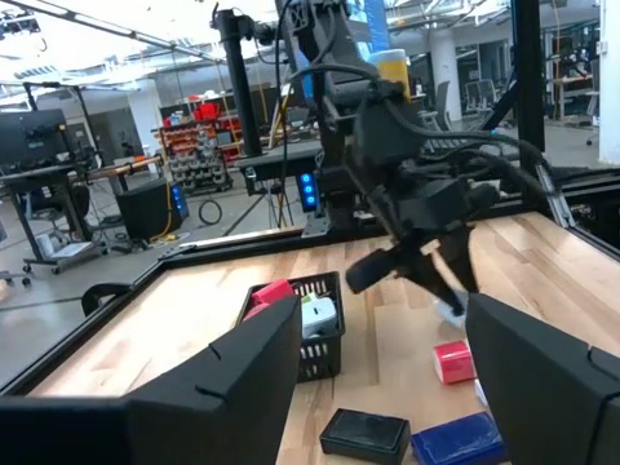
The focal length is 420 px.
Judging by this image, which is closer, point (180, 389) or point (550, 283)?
point (180, 389)

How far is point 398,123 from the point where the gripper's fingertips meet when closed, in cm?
29.5

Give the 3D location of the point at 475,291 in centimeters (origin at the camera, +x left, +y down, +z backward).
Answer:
(-17.8, 6.3, -43.3)

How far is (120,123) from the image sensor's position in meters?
4.570

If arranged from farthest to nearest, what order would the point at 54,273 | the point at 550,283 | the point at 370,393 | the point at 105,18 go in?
the point at 105,18
the point at 54,273
the point at 550,283
the point at 370,393

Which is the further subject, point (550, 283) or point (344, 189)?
point (344, 189)

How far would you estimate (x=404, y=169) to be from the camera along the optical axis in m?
0.402

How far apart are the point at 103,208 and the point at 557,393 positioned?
172.12 inches

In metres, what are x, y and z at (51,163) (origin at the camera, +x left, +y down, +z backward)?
(2.158, -0.578, -3.697)

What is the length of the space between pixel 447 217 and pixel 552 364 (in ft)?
1.077

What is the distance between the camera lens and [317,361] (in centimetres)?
39.4

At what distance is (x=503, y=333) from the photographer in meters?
0.082

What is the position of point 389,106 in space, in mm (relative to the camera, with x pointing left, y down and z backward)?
(-72, -114, -375)

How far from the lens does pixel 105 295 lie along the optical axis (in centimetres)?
70.9

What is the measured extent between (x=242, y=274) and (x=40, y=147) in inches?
145.16

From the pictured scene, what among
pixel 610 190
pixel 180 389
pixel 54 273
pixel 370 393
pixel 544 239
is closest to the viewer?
pixel 180 389

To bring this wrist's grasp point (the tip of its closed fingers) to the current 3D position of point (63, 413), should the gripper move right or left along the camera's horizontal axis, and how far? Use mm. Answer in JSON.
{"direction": "left", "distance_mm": 41}

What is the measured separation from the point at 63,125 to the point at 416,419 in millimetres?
4179

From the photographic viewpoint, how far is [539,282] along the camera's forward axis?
0.480 meters

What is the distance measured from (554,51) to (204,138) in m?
3.769

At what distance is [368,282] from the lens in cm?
40.0

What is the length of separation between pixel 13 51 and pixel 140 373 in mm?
5083

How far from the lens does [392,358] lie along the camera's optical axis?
40.3 cm

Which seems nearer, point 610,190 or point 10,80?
point 610,190

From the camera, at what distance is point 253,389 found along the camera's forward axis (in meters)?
0.069

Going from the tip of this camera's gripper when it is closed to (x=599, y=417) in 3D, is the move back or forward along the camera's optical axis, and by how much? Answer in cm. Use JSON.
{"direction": "back", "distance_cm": 5.3}

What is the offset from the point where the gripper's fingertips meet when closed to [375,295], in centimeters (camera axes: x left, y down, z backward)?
(-6.6, 6.2, -43.4)
